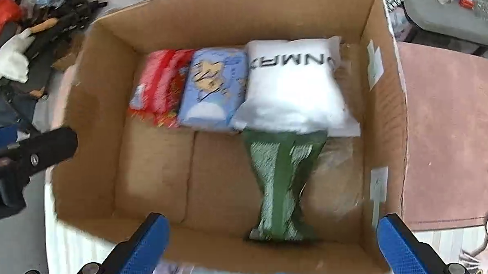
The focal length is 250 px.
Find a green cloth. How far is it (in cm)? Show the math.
Position in the image: (283, 180)
Edges: (282, 242), (285, 131)
Size in pixels = √((285 − 282)² + (242 − 131)²) = 111 px
True size ≈ 9.3 cm
Distance from the camera = focal length × true size / size in pixels = 250 × 9.3 / 111 = 20.9 cm
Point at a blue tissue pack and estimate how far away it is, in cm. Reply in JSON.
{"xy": [213, 87], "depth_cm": 24.4}
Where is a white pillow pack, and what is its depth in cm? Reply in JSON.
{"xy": [295, 87], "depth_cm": 20.5}
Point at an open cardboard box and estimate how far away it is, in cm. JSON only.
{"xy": [389, 95], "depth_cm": 18.7}
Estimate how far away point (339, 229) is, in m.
0.246
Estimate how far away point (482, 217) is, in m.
0.223
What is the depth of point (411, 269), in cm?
7.2
